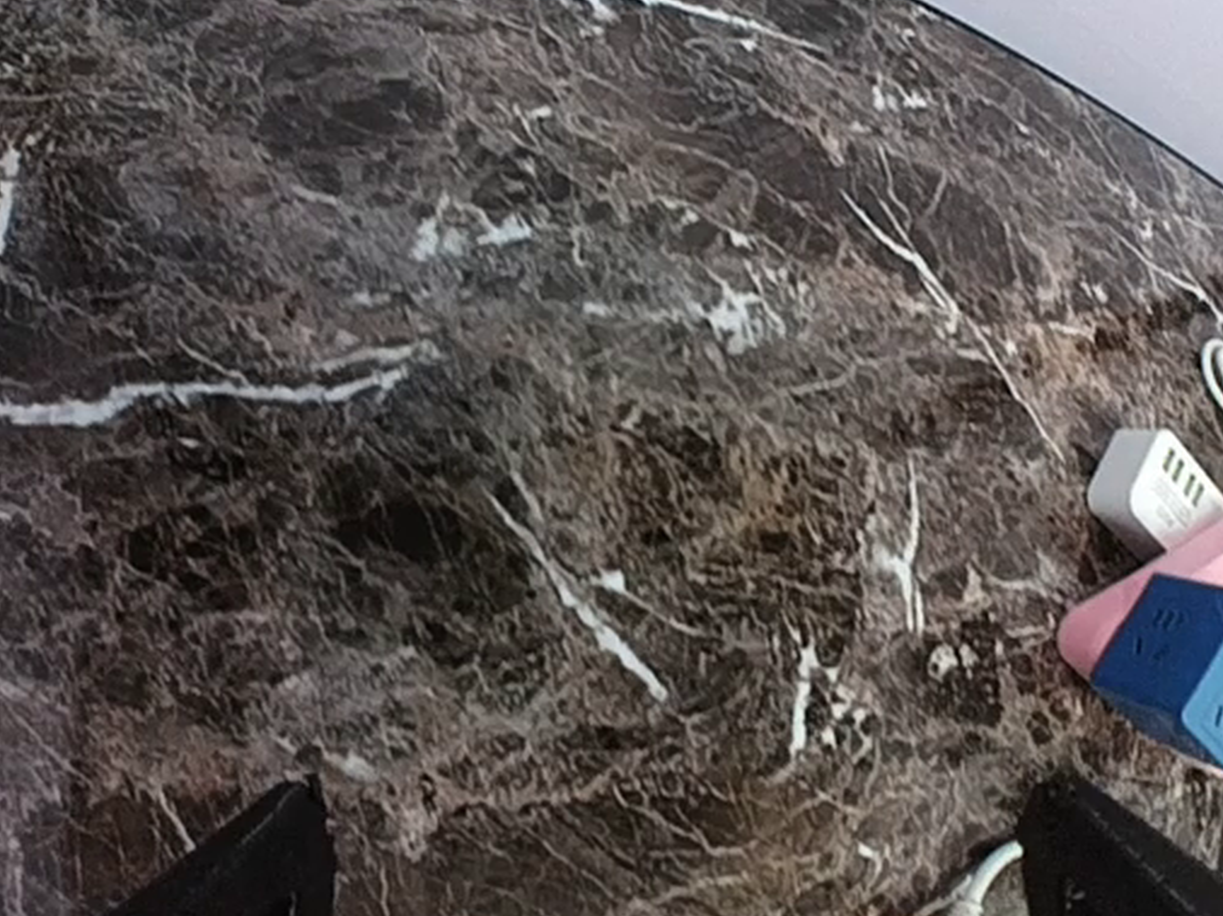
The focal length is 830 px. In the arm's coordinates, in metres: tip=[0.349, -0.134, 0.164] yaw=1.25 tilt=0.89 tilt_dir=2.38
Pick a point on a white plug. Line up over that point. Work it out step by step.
White plug: pixel (1154, 494)
Where the gripper would land: (441, 754)
Offset right in the picture ~ 0.317 m
Offset up in the picture ~ 0.097 m
Picture right, in the arm's axes = (cos(yaw), sin(yaw)) = (cos(1.25), sin(1.25)) = (0.315, 0.949)
Picture up, in the arm's axes = (-sin(yaw), cos(yaw)) = (-0.949, 0.315)
Move = offset right * picture right + offset up * picture up = 0.317 * (0.315, 0.949) + 0.097 * (-0.949, 0.315) = (0.008, 0.331) m
Goal = tip + move = (0.349, -0.134) + (0.008, 0.331) = (0.357, 0.197) m
Length of the move = sqrt(0.008**2 + 0.331**2) = 0.331 m
Lined up before the move (within 0.02 m)? 0.331 >= 0.02, so no
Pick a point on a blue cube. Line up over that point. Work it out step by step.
Blue cube: pixel (1202, 663)
Where the gripper would land: (441, 754)
Offset right in the picture ~ 0.256 m
Offset up in the picture ~ 0.013 m
Picture right, in the arm's axes = (cos(yaw), sin(yaw)) = (cos(1.25), sin(1.25)) = (0.315, 0.949)
Picture up, in the arm's axes = (-sin(yaw), cos(yaw)) = (-0.949, 0.315)
Move = offset right * picture right + offset up * picture up = 0.256 * (0.315, 0.949) + 0.013 * (-0.949, 0.315) = (0.068, 0.247) m
Goal = tip + move = (0.349, -0.134) + (0.068, 0.247) = (0.417, 0.113) m
Length of the move = sqrt(0.068**2 + 0.247**2) = 0.256 m
Lined up before the move (within 0.02 m)? 0.256 >= 0.02, so no
